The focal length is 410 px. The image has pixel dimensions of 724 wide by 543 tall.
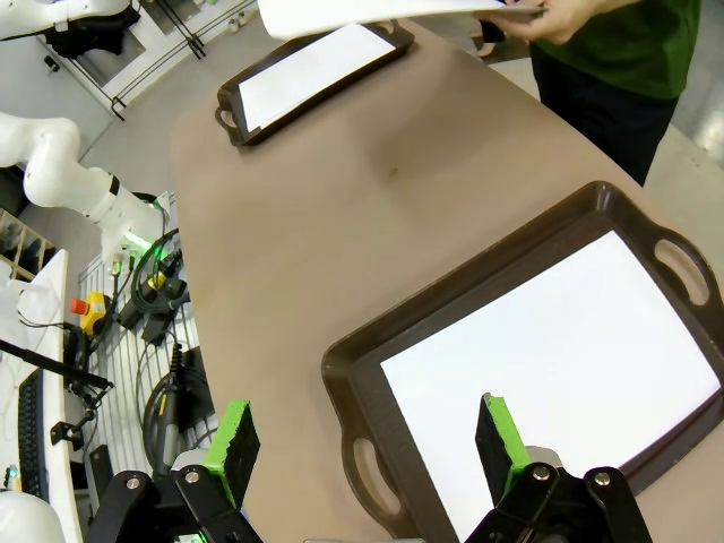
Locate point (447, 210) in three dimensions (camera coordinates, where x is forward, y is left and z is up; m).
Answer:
(0.489, -0.103, 0.088)

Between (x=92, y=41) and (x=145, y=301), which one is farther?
(x=92, y=41)

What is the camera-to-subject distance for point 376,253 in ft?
1.64

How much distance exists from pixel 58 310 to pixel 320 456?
95.5 cm

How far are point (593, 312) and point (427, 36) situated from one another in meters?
0.61

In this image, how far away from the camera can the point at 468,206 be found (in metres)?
0.48

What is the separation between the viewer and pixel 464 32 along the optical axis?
6.812 ft

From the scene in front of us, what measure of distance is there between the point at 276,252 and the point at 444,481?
371 mm

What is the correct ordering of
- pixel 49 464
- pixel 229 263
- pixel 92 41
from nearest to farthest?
pixel 229 263, pixel 49 464, pixel 92 41

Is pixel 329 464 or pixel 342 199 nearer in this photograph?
pixel 329 464

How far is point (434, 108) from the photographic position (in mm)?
581

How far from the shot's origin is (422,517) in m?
0.34

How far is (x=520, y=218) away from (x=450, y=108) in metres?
0.23

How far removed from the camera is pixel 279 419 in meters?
0.45

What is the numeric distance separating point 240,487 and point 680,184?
68.08 inches

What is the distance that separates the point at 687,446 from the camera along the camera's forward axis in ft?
0.86

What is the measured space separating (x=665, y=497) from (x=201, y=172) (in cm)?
87.0

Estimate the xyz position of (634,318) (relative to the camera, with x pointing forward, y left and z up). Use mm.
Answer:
(344, -269, -35)

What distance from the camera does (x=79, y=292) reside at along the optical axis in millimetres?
1020

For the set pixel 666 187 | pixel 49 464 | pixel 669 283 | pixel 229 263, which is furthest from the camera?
pixel 666 187

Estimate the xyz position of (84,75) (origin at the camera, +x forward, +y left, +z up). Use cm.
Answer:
(337.4, 313.2, 233.0)

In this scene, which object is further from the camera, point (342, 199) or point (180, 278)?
point (180, 278)

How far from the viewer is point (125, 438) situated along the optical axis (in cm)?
72.3
